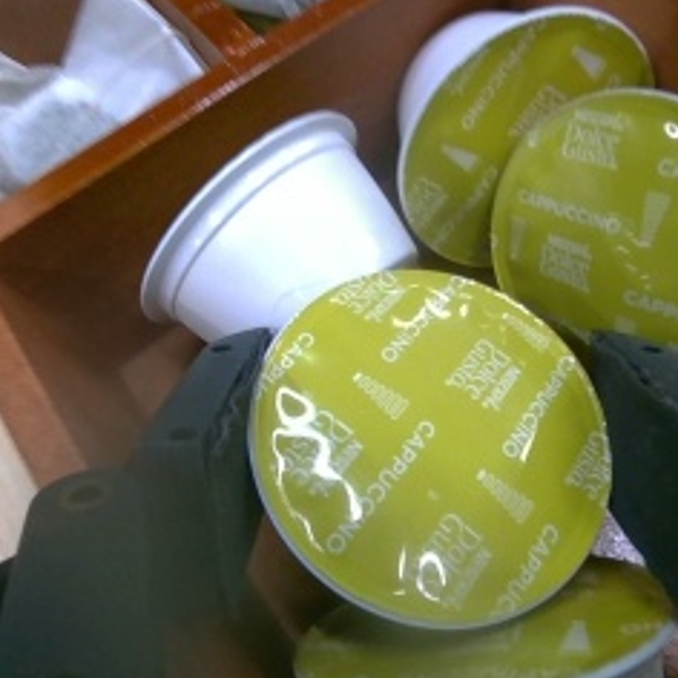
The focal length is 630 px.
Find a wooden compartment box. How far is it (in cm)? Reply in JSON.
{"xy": [35, 262], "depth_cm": 10.7}
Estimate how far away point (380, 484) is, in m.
0.073
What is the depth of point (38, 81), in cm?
14.0
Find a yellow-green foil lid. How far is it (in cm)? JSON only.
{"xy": [466, 527], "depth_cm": 7.2}
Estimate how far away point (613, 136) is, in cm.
10.1
